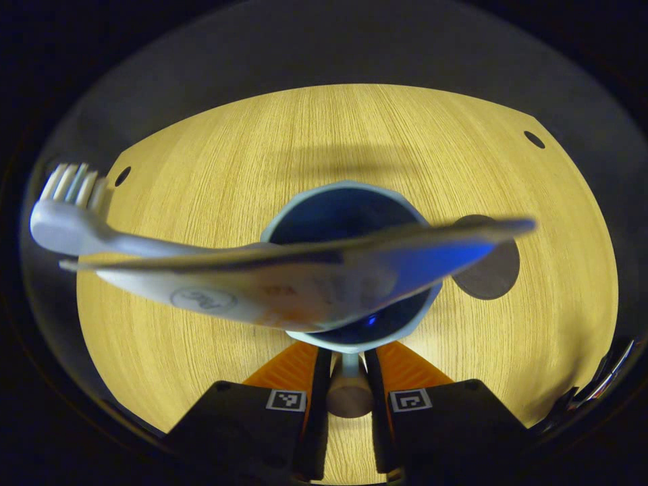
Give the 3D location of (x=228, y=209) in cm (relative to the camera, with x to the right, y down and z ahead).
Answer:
(-11.6, -4.6, 24.0)

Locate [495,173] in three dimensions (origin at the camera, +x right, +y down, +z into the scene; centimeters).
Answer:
(23.6, -11.5, 21.6)

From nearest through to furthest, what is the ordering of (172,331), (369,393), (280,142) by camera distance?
(369,393), (172,331), (280,142)

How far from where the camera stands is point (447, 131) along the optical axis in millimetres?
243

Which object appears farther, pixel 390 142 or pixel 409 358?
pixel 390 142

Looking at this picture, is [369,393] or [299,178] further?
[299,178]

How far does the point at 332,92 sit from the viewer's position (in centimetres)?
28.9

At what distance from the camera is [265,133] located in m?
0.279

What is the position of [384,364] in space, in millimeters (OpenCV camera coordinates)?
(28, 67, 86)

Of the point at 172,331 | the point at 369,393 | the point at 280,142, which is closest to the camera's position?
the point at 369,393

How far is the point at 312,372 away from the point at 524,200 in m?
0.339

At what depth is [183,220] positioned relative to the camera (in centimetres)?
24.7

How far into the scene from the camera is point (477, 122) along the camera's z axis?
250 millimetres

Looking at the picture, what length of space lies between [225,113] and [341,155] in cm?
26.6

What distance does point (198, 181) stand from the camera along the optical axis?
26.6 centimetres

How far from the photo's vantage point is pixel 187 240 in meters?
0.233

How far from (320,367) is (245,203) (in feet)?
0.702

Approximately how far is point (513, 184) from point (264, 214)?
0.339 meters

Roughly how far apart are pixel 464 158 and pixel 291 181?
9.13 inches

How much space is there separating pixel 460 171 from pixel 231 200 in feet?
0.947

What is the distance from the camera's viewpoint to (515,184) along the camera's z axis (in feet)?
0.684

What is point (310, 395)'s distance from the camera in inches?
2.55

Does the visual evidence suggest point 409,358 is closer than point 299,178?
Yes
